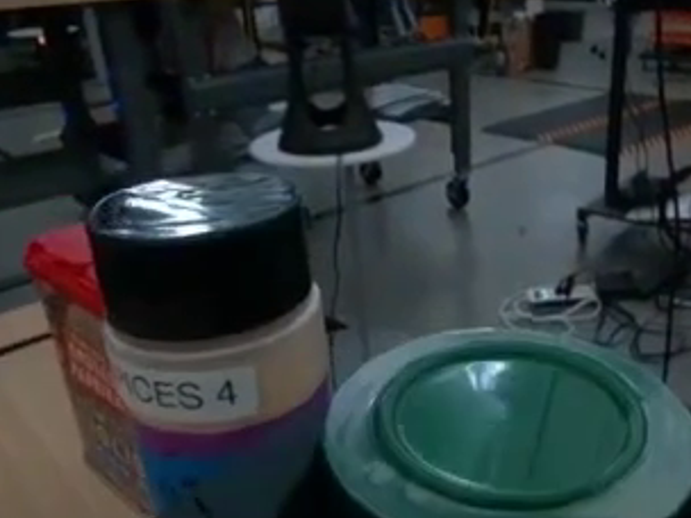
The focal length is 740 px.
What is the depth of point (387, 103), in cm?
297.9
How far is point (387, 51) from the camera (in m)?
2.676
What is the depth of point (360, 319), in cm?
234.9
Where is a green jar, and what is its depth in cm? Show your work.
Pixel: (517, 444)
Endpoints: (336, 481), (683, 505)
Span in pixels = √((683 - 336)² + (505 - 481)²) = 348 px
Actual span ≈ 3.8 cm
Depth = focal length · actual span / span in pixels = 740 · 3.8 / 348 = 8.1 cm
